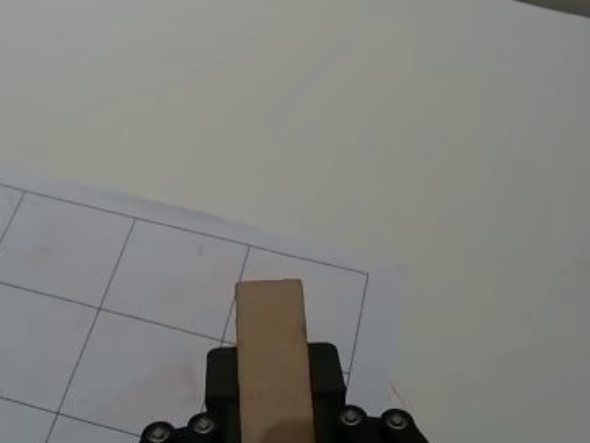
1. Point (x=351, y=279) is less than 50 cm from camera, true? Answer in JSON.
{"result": true}
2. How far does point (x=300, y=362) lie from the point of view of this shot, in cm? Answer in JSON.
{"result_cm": 15.9}
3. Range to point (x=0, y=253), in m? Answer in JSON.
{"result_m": 0.211}
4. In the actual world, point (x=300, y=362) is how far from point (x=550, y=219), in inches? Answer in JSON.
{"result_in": 4.7}
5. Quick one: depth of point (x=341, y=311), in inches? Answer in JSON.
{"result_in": 8.5}
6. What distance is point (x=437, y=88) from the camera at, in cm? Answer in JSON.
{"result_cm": 24.8}
